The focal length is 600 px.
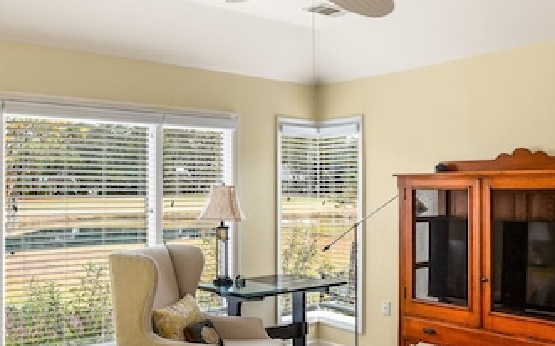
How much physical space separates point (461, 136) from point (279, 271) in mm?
1849

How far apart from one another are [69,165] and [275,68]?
6.58ft

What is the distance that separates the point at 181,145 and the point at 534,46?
2508 mm

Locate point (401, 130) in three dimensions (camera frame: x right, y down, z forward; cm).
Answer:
(97, -33, 506)

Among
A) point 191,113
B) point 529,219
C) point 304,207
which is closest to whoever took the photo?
point 529,219

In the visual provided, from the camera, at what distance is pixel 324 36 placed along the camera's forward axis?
5.06 meters

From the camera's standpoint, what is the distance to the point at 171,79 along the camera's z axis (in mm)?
4632

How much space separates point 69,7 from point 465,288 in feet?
10.00

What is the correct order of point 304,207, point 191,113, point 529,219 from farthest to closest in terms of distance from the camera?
point 304,207 → point 191,113 → point 529,219

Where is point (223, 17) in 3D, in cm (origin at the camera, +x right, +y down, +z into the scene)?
(-40, -109, 438)

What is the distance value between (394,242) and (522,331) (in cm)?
150

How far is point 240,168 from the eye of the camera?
16.7ft

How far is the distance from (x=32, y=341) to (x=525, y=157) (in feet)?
11.5

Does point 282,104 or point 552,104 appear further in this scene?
point 282,104

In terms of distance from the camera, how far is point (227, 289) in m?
4.14

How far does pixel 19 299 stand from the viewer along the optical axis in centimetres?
371

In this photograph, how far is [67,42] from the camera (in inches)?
156

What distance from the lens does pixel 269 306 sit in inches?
204

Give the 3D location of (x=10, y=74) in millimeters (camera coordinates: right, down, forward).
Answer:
(-1717, -637, 3742)

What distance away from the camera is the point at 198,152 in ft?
15.9

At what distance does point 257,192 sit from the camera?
5203 mm

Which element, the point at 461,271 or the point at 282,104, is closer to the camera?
the point at 461,271

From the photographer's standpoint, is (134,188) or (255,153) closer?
(134,188)
